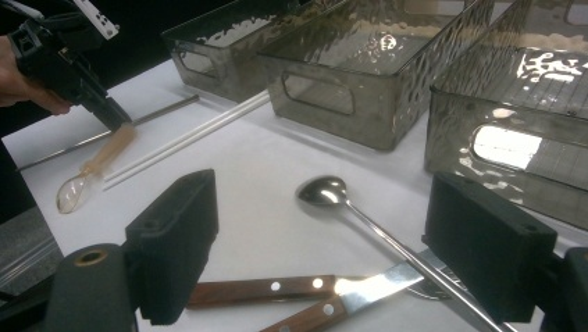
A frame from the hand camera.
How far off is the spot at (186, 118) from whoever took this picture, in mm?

391 millimeters

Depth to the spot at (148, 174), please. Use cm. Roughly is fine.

32 centimeters

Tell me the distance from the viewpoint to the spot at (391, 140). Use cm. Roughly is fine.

27 centimeters

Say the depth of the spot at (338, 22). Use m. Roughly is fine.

0.39 meters

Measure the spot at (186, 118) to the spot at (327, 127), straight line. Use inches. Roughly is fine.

8 inches

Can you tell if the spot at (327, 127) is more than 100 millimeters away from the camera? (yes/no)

yes

